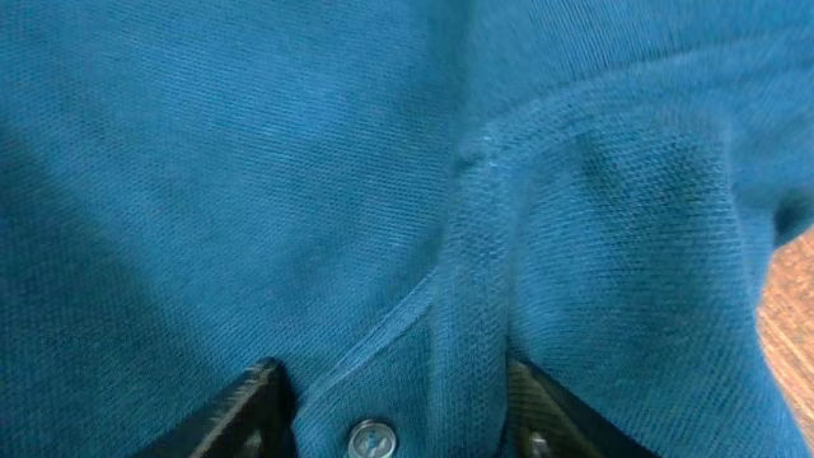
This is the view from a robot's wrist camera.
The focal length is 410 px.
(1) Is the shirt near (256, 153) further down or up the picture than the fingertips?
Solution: up
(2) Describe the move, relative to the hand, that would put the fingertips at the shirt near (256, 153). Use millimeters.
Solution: left 37 mm; up 45 mm; forward 30 mm
